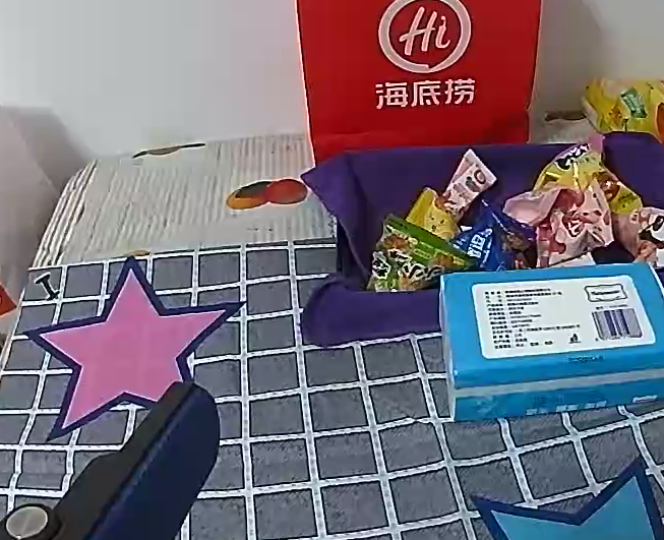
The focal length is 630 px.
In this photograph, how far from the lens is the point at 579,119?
699mm

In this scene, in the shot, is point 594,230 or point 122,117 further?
point 122,117

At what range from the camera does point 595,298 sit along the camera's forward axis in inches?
15.39

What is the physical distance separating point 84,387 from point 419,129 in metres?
0.390

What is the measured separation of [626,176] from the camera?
567 millimetres

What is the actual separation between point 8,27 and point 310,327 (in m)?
0.496

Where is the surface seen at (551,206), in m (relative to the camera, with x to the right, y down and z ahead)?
(0.184, -0.052, 0.501)

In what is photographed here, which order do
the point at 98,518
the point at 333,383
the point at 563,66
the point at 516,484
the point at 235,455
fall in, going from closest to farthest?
the point at 98,518 < the point at 516,484 < the point at 235,455 < the point at 333,383 < the point at 563,66

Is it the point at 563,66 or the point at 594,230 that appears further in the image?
the point at 563,66

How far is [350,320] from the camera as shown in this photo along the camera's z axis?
0.458m

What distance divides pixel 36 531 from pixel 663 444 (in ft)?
1.287

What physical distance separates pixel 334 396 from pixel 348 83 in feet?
0.966

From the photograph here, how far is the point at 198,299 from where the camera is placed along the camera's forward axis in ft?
1.696

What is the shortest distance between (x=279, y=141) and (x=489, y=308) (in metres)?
0.390

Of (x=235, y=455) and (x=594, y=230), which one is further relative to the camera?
(x=594, y=230)

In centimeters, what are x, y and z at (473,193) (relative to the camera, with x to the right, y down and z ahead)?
(12.6, -6.8, 54.5)

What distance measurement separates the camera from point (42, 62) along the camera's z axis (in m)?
0.640

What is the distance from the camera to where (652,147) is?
561mm

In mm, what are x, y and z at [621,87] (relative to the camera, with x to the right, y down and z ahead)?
(325, -207, 633)

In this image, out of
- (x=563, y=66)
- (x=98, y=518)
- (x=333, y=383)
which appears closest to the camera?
(x=98, y=518)

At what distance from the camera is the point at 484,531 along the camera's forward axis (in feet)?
1.103

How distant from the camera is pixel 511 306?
1.299 ft

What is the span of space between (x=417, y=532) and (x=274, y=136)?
498mm
